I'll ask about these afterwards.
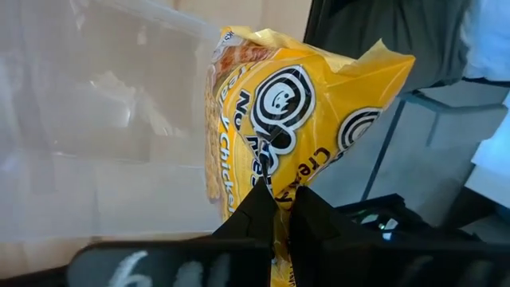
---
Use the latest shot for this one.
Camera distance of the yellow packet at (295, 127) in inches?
3.3 inches.

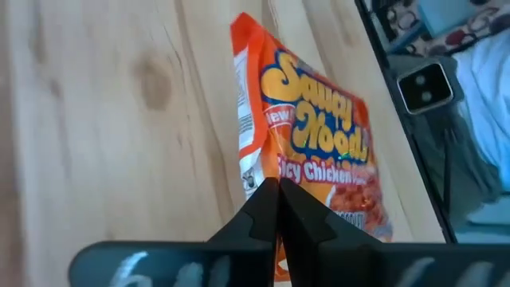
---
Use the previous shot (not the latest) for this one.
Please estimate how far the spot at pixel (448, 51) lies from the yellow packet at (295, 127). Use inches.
23.1 inches.

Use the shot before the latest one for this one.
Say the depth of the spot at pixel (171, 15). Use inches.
7.7 inches.

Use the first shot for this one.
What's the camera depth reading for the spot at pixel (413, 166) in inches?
80.3 inches.

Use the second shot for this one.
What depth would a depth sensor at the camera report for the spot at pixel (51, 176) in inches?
4.7 inches.

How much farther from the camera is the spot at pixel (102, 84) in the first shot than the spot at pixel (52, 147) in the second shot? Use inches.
2.9 inches.

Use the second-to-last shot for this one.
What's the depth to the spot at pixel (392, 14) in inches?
18.1 inches.

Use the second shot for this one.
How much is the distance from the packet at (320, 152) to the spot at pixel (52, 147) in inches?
5.1 inches.

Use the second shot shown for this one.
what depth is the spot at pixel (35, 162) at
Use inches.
4.6 inches.

